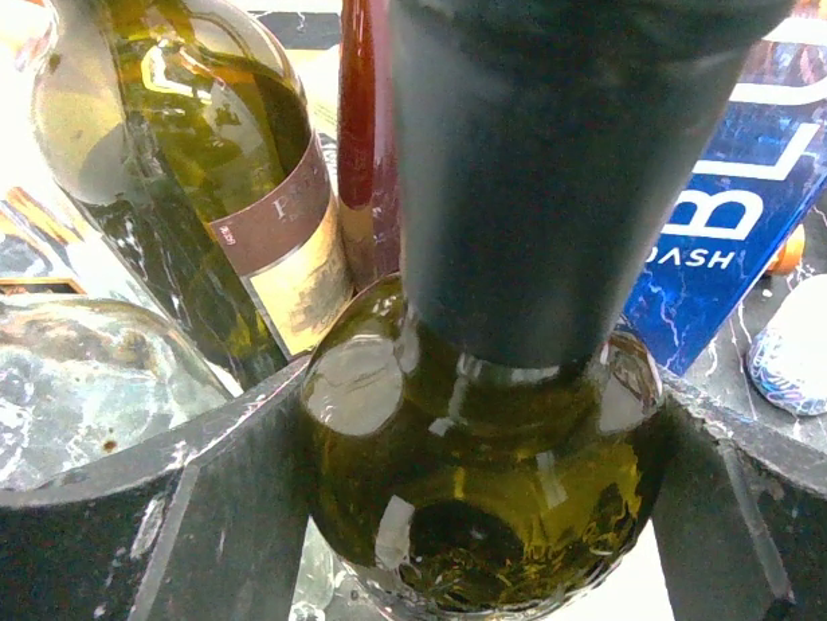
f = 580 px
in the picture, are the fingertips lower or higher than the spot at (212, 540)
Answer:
Higher.
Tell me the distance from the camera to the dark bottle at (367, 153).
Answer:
17.5 centimeters.
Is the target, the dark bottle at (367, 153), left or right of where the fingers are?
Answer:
Left.
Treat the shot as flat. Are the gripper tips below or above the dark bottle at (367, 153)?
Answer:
Below.
